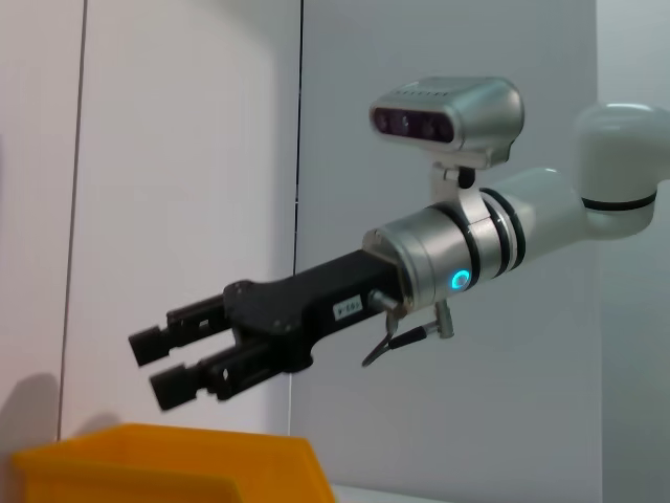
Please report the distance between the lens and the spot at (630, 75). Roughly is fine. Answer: approximately 2135mm
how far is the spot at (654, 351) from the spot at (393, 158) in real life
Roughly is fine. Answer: approximately 1126mm
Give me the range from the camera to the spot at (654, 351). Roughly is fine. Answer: approximately 1629mm
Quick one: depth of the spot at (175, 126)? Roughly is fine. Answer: approximately 673mm
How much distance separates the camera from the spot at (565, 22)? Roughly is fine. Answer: approximately 798mm
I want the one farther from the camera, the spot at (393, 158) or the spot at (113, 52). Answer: the spot at (393, 158)
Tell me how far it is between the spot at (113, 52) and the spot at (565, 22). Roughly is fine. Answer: approximately 542mm
